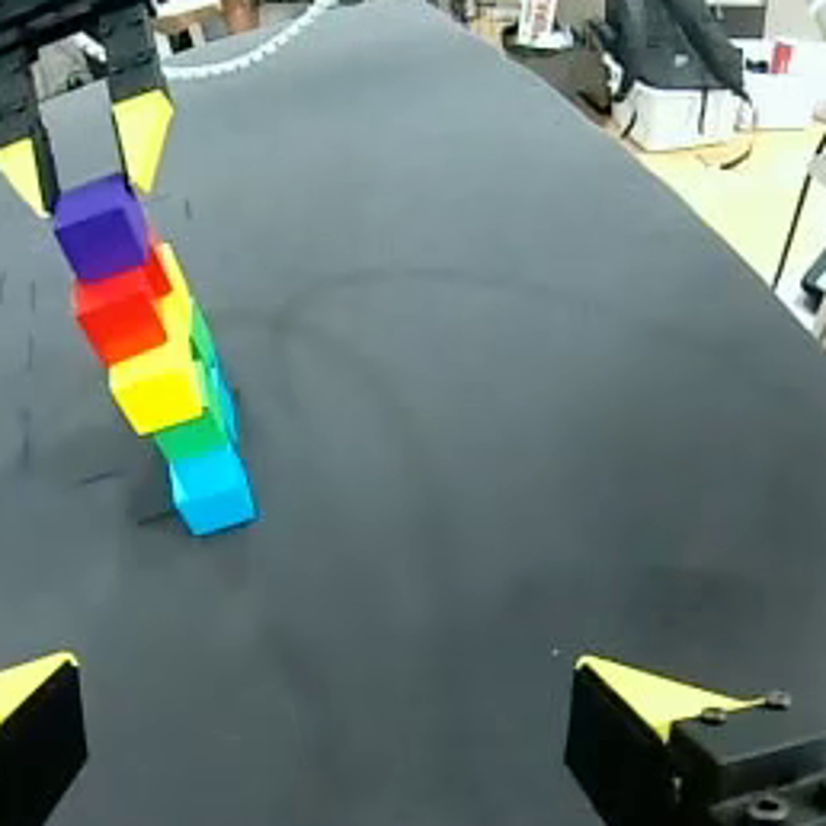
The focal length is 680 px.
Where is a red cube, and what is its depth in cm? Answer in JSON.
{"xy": [116, 308], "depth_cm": 25.6}
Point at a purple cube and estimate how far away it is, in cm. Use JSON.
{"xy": [104, 228], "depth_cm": 24.1}
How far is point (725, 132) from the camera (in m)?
1.682
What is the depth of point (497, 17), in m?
2.385
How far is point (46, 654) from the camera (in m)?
0.292
